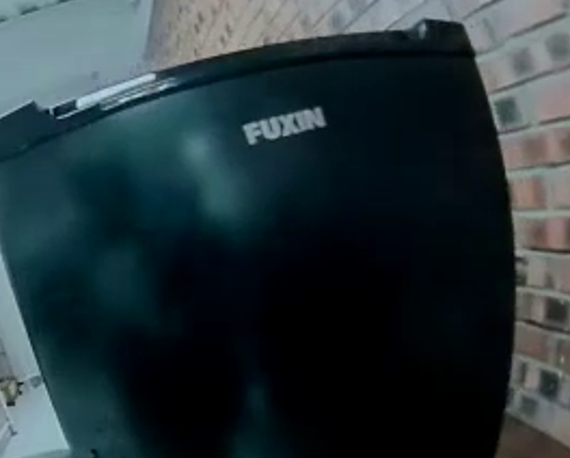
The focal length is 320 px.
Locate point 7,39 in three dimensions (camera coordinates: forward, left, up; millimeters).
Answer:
(1595, 1686, 1456)

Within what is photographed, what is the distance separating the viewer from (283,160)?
8.63 inches

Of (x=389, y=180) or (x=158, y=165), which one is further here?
(x=389, y=180)

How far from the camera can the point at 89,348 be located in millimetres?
179

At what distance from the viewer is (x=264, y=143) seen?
21.5cm

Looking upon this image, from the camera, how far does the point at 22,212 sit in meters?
0.165

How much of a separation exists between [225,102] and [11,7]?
2.535 m

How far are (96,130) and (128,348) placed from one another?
14.7 centimetres

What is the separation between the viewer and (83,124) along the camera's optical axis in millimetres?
178

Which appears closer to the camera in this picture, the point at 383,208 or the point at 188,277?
the point at 188,277

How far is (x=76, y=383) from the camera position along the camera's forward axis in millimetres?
175

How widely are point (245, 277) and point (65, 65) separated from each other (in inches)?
96.67

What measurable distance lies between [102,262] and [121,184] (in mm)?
52

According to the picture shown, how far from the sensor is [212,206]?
0.671ft

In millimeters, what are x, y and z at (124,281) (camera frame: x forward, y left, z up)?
(186, 98, -32)

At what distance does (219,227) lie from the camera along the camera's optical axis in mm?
206

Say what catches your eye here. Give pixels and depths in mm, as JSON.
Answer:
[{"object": "door", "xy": [299, 314], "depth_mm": 225}]
